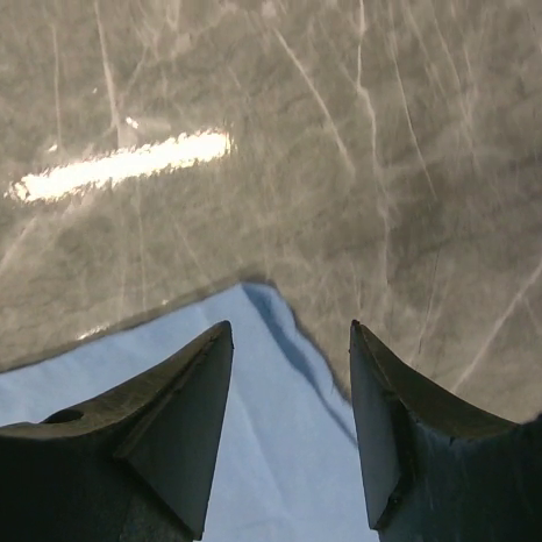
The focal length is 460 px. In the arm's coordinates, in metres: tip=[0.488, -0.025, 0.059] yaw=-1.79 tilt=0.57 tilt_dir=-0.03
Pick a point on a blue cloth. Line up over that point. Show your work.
Blue cloth: at (286, 499)
Where the gripper would land: (305, 288)
Gap right in the picture ~ -0.010 m
Gap up in the picture ~ -0.114 m
Picture right, in the arm's axes = (cos(yaw), sin(yaw)) = (cos(-1.79), sin(-1.79)) = (-0.217, -0.976)
Picture up, in the arm's axes = (-sin(yaw), cos(yaw)) = (0.976, -0.217)
Move = gap right * picture right + gap up * picture up = -0.010 * (-0.217, -0.976) + (-0.114) * (0.976, -0.217) = (-0.109, 0.034) m
New position = tip + move = (0.488, -0.025) + (-0.109, 0.034) = (0.379, 0.009) m
Distance to move = sqrt((-0.109)**2 + 0.034**2) = 0.114 m
Already lined up (within 0.02 m)? 0.114 >= 0.02, so no
